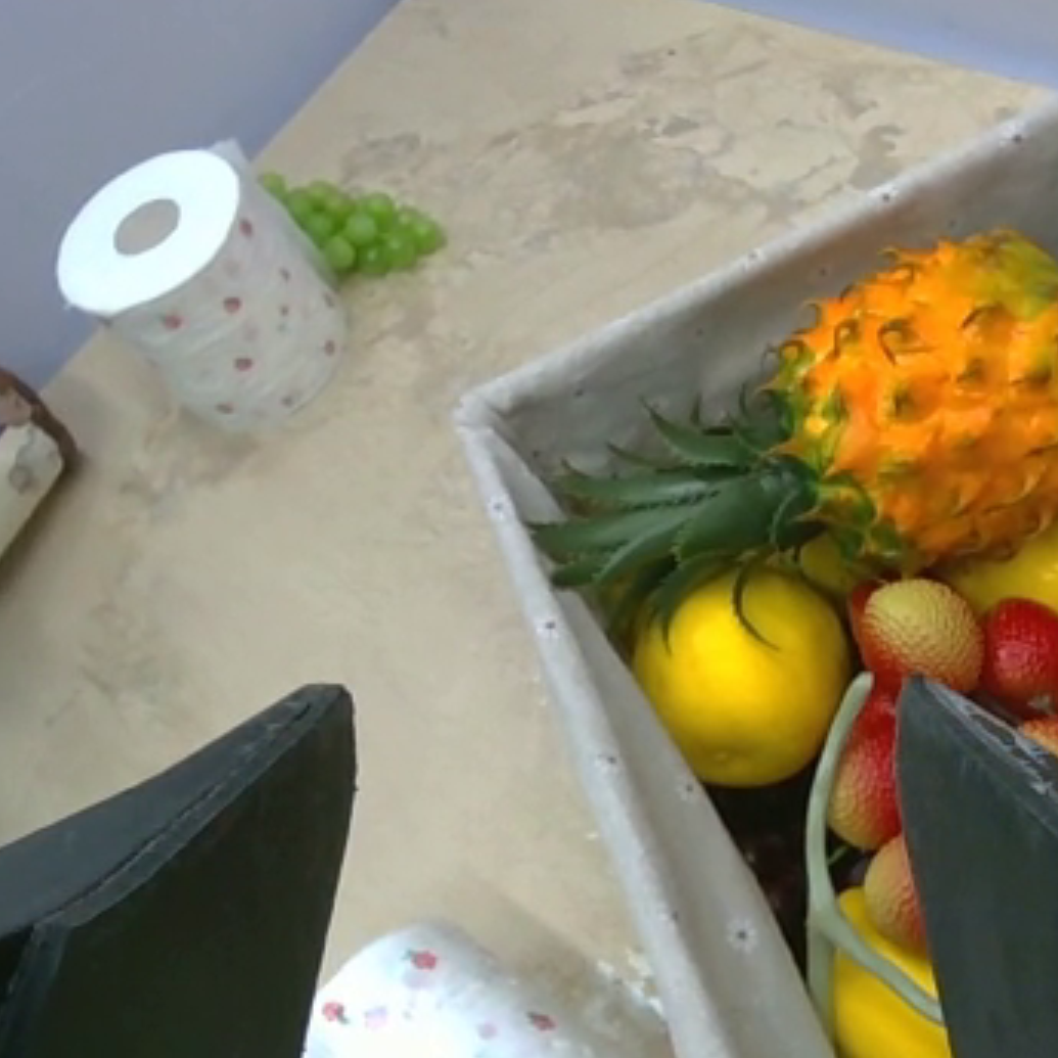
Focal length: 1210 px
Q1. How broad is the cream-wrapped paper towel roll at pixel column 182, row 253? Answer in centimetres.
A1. 10.3 cm

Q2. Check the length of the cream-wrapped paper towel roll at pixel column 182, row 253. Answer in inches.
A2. 6.1 in

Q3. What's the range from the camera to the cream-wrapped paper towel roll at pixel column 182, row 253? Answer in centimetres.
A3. 60.0 cm

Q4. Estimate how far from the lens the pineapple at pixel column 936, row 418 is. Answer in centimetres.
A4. 34.5 cm

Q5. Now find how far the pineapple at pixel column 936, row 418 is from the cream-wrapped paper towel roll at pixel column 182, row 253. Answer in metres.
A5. 0.418 m

